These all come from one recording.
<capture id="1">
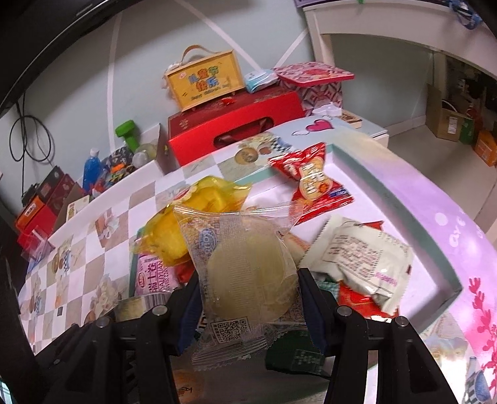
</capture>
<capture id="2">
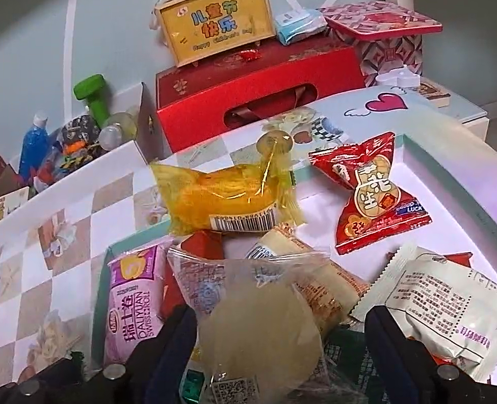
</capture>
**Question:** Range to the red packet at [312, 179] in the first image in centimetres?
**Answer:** 19.2

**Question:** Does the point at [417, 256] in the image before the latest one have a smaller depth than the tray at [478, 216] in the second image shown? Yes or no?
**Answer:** Yes

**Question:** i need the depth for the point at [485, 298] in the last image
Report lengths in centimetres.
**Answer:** 12.6

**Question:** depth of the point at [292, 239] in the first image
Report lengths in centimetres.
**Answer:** 16.1

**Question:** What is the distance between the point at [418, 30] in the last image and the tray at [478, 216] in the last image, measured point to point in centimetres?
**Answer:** 42.9

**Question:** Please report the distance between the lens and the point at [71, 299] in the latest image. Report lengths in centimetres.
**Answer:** 27.6

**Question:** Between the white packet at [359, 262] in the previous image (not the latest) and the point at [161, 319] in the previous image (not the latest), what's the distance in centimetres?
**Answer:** 13.4

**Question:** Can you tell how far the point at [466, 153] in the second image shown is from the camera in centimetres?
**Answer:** 24.9

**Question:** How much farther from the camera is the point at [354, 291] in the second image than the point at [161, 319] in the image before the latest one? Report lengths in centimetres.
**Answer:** 9.6

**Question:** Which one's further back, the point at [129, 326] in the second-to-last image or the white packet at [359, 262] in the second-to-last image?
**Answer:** white packet at [359, 262] in the second-to-last image

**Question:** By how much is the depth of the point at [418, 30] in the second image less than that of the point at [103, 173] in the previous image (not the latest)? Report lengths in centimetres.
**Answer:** 10.7

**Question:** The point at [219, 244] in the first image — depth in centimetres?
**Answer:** 11.3

